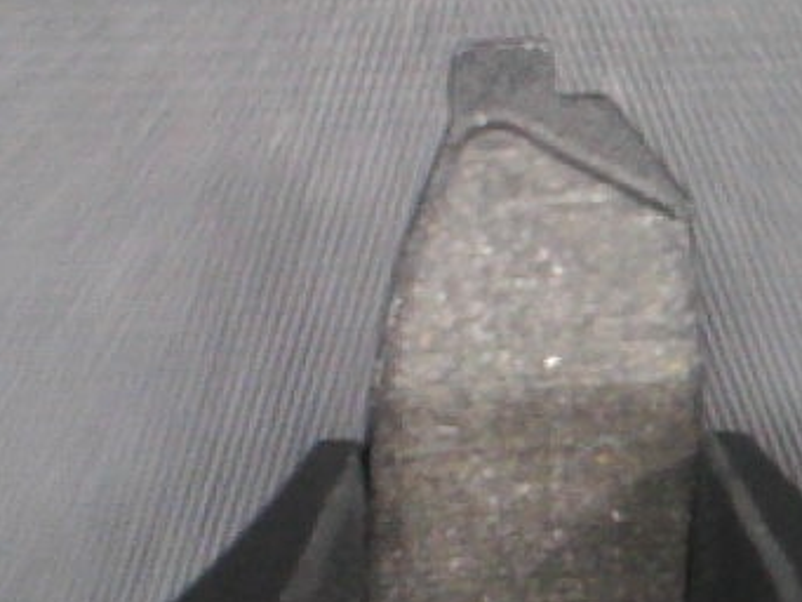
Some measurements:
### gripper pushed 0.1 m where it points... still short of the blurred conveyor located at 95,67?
no

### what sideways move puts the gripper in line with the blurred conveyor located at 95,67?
left by 5.8 cm

